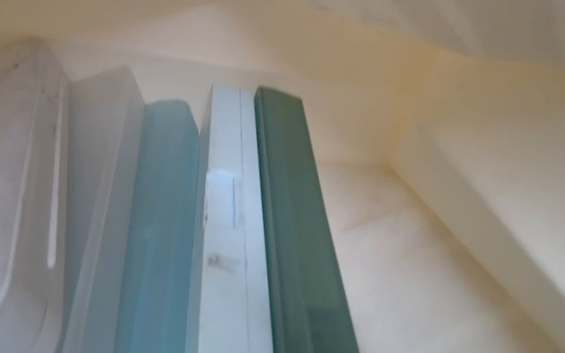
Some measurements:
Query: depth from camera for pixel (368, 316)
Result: 22.4 cm.
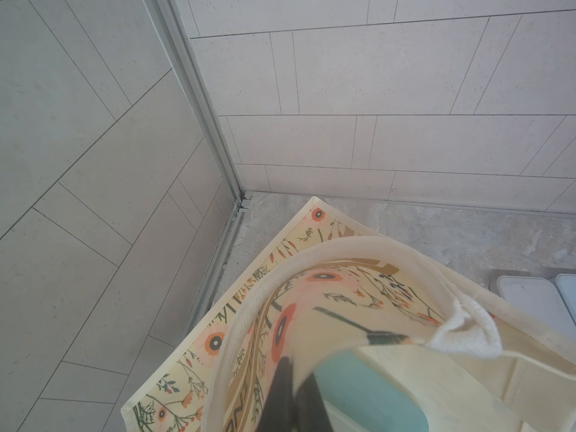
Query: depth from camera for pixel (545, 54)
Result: 33.2 cm.
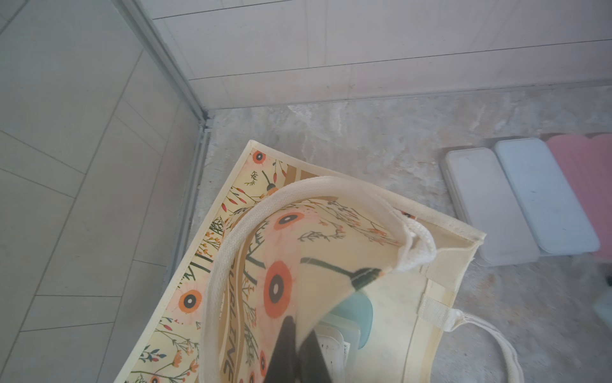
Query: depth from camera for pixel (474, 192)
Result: 38.4 cm.
